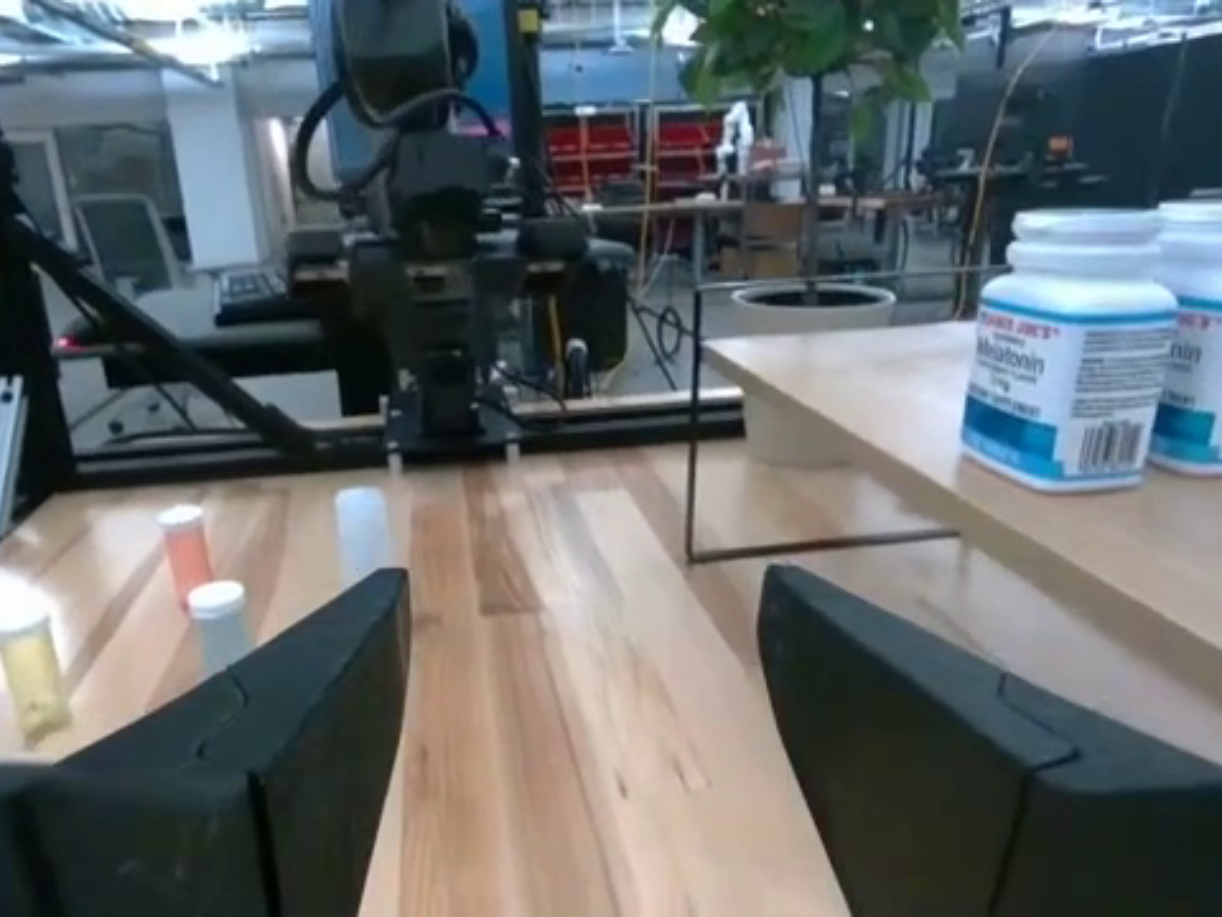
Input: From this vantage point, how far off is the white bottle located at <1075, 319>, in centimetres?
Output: roughly 23.9 centimetres
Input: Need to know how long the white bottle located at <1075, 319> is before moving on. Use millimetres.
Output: roughly 85 millimetres
